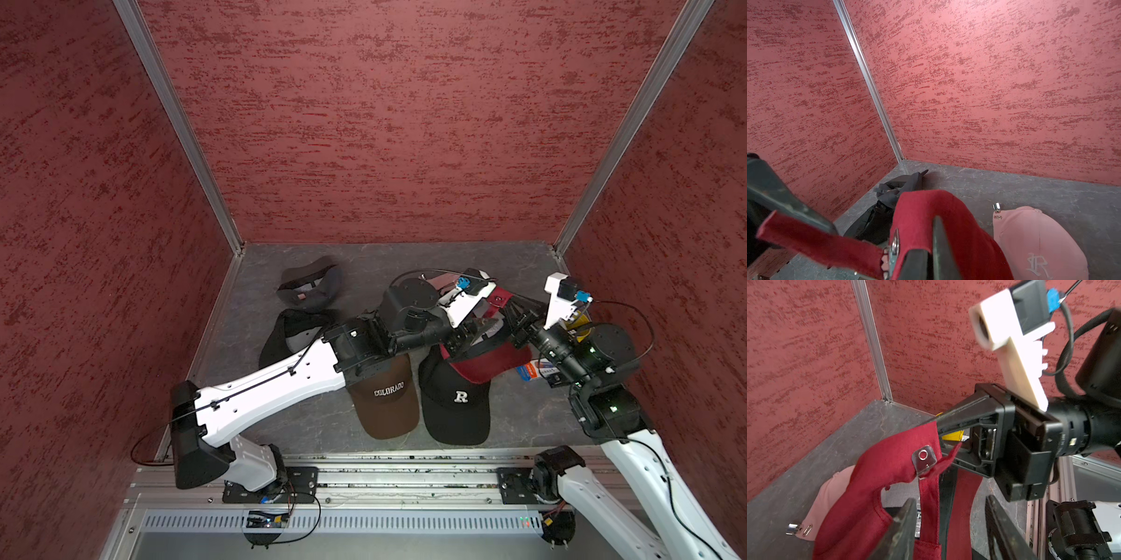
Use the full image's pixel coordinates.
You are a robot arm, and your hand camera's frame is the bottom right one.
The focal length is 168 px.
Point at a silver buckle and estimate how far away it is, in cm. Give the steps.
Pixel: (924, 459)
Edges: (914, 466), (936, 457)
Size in the image = √((936 − 914)² + (466 − 457)²) = 24 px
Real size ≈ 1.7 cm
Depth = focal length × real size ÷ size in the image = 168 × 1.7 ÷ 24 = 11.9 cm
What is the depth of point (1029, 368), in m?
0.121
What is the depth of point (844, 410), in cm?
65.9
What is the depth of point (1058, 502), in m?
0.468
